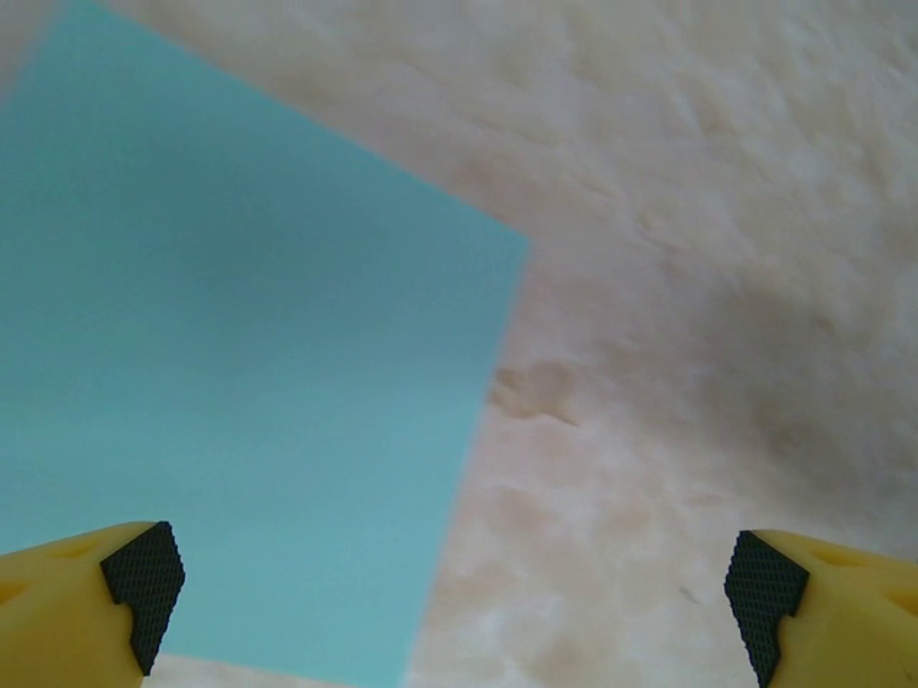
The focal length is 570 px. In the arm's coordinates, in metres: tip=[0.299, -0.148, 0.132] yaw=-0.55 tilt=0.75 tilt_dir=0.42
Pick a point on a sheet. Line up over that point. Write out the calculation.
Sheet: at (244, 373)
Where the gripper would land: (294, 487)
Error right in the image ≈ -0.019 m
Error up in the image ≈ 0.040 m
Image right, in the arm's axes = (cos(yaw), sin(yaw)) = (cos(-0.55), sin(-0.55)) = (0.853, -0.523)
Image up, in the arm's axes = (-sin(yaw), cos(yaw)) = (0.523, 0.853)
Move = error right × image right + error up × image up = -0.019 × (0.853, -0.523) + 0.040 × (0.523, 0.853) = (0.005, 0.044) m
Target = tip + move = (0.299, -0.148) + (0.005, 0.044) = (0.304, -0.104) m
Distance to move = √(0.005² + 0.044²) = 0.044 m
Lined up already (within 0.02 m)? 0.044 ≥ 0.02, so no
